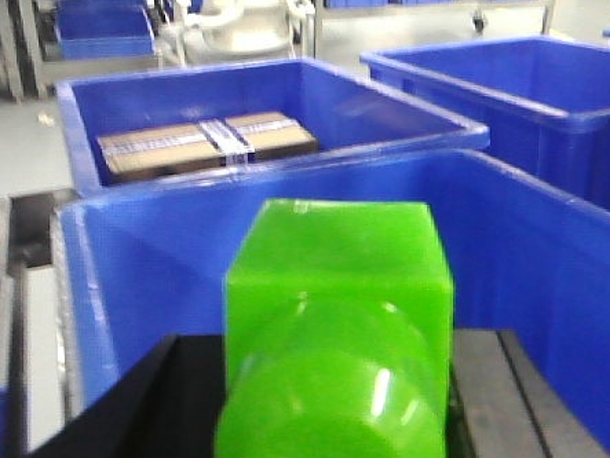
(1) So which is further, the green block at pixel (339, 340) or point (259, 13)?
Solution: point (259, 13)
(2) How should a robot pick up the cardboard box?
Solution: Grip it firmly by opposite sides without crushing it, and lift it straight up so that it clears the walls around it.
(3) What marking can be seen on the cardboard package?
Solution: A pale strip with dark markings
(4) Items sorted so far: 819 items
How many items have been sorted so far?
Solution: 819 items
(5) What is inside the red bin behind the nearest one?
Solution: That bin is actually blue, and it holds a cardboard box.
